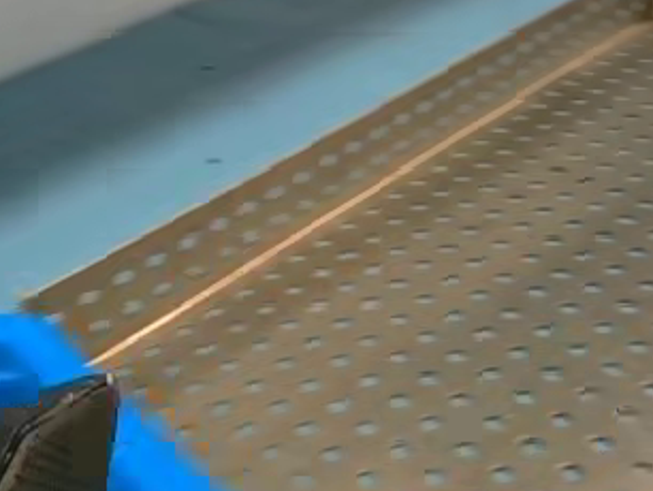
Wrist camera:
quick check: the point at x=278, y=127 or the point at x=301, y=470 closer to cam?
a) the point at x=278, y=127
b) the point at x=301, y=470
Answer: b
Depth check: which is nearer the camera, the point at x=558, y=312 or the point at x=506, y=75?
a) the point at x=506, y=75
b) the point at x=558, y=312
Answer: b
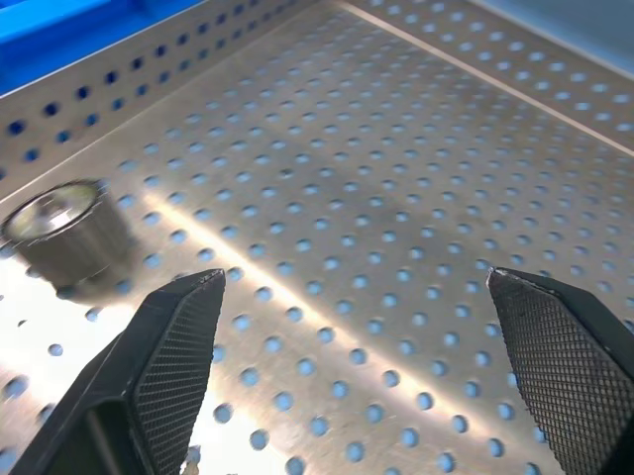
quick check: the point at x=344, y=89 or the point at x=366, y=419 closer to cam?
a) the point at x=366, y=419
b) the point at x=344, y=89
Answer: a
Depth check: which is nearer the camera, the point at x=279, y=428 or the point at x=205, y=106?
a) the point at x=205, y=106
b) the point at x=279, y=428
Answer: b
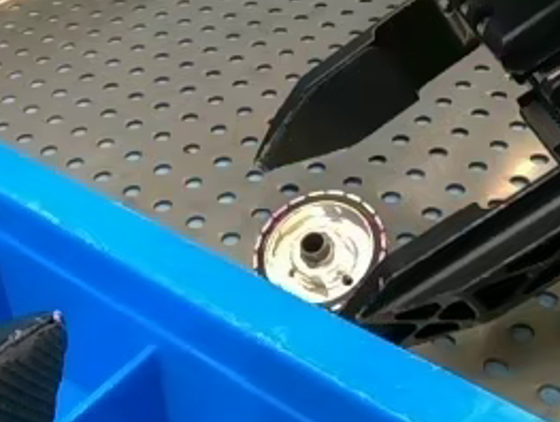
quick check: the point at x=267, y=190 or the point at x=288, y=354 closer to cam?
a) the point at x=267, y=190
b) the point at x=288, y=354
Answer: b
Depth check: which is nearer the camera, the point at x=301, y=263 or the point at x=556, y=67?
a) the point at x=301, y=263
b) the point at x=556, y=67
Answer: b
